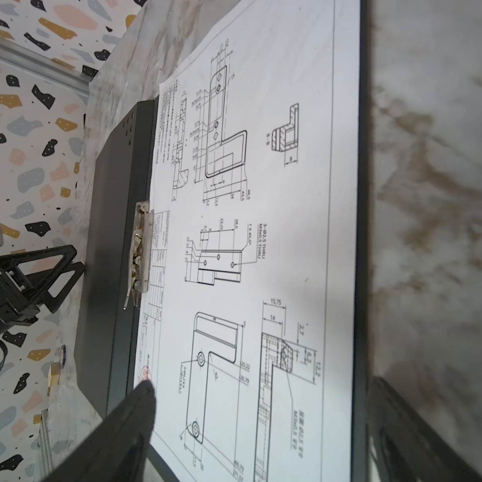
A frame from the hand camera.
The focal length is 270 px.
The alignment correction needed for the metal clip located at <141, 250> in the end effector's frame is 114 millimetres left and 40 millimetres down.
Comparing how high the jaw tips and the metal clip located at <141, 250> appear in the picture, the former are lower.
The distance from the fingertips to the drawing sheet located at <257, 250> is 66 millimetres.
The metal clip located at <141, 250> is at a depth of 262 millimetres.
